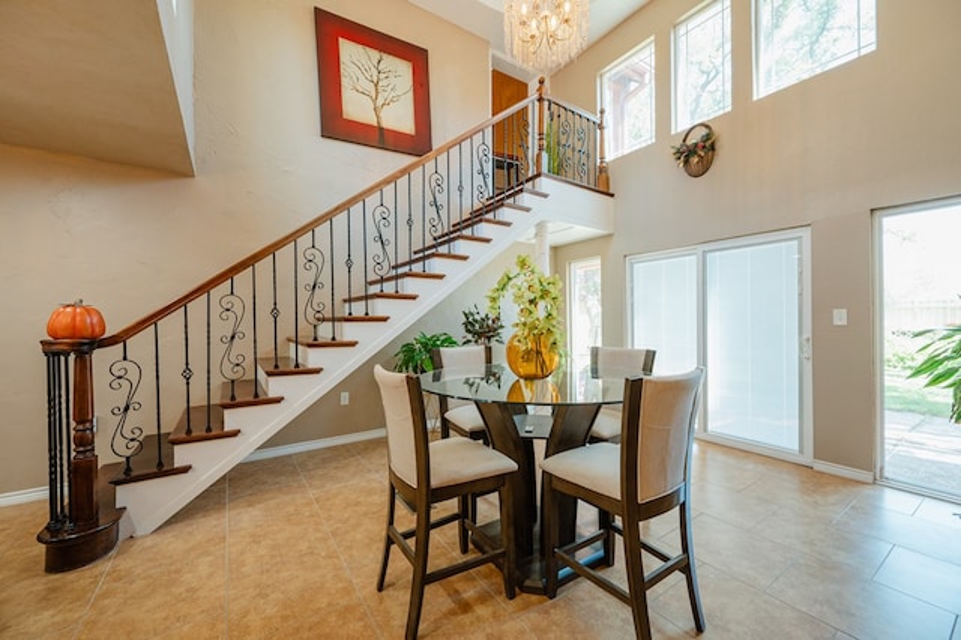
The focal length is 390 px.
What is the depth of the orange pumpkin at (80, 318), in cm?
210.0
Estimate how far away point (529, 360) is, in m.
2.273
